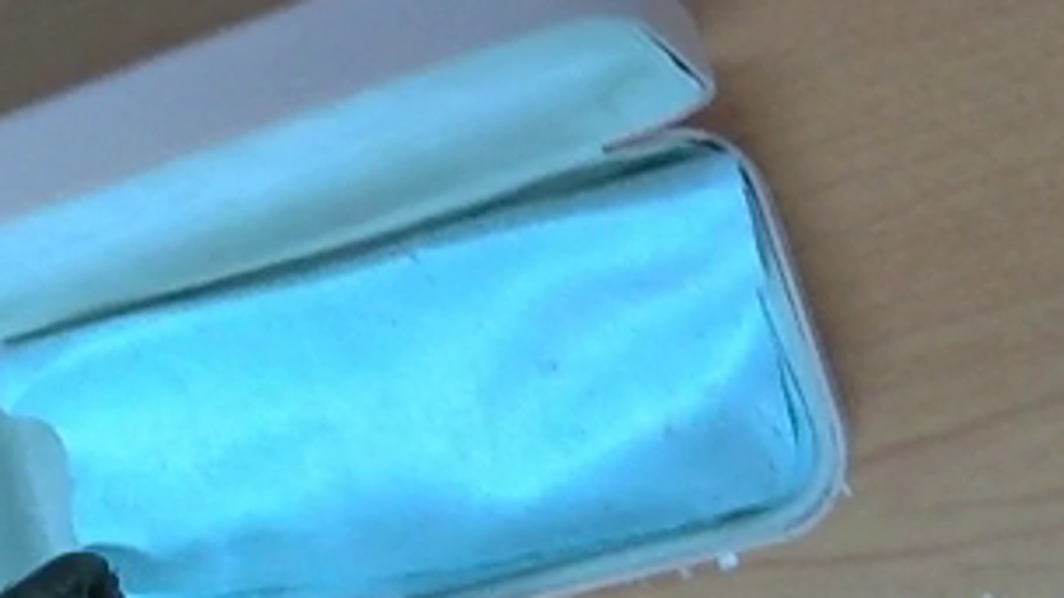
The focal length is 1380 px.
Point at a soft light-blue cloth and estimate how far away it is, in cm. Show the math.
Location: (547, 379)
Edge pixels: (362, 253), (460, 582)
Size in the image = sqrt((460 - 362)^2 + (582 - 253)^2) = 343 px
Real size: about 6.1 cm
Distance from the camera = focal length * real size / size in the image = 1380 * 6.1 / 343 = 24.5 cm
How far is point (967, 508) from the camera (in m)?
0.227
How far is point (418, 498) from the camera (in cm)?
24.4
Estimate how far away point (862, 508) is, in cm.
23.2
